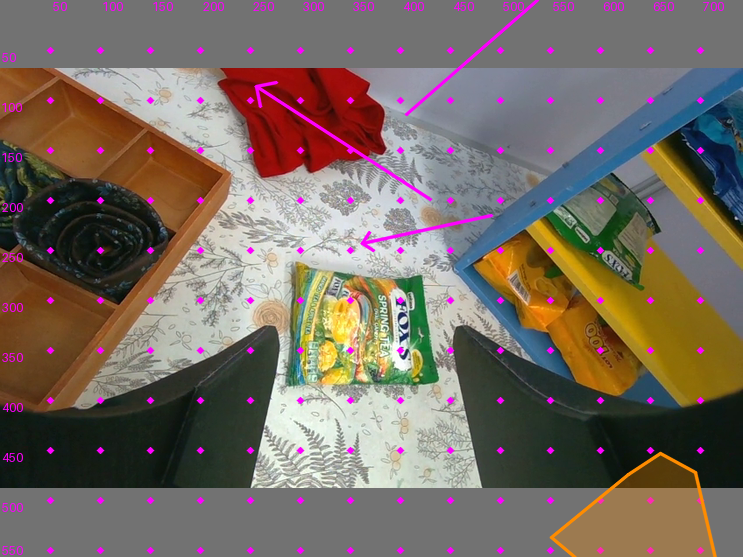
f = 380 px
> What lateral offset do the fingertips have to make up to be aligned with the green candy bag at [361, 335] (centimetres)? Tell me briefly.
Best guess: 1.1 cm to the left.
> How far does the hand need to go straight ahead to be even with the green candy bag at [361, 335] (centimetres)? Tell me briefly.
13.9 cm from the fingertips.
